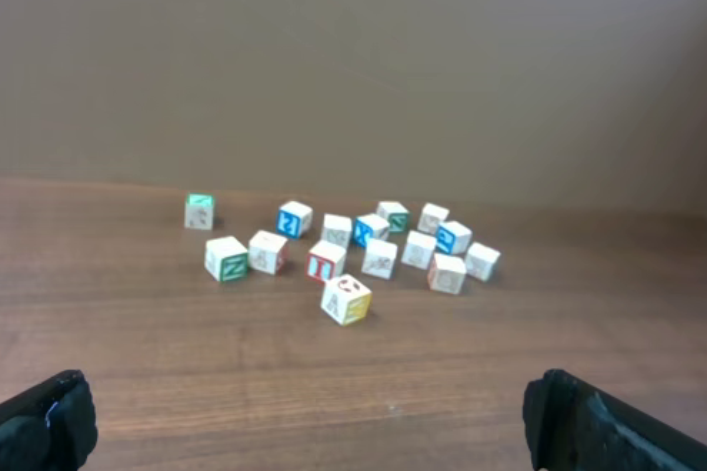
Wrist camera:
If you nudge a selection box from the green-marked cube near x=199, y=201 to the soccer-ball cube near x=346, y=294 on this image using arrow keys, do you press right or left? Right
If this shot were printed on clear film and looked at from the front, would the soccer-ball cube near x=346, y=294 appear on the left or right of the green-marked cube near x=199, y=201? Right
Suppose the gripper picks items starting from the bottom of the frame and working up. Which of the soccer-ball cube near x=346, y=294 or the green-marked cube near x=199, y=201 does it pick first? The soccer-ball cube
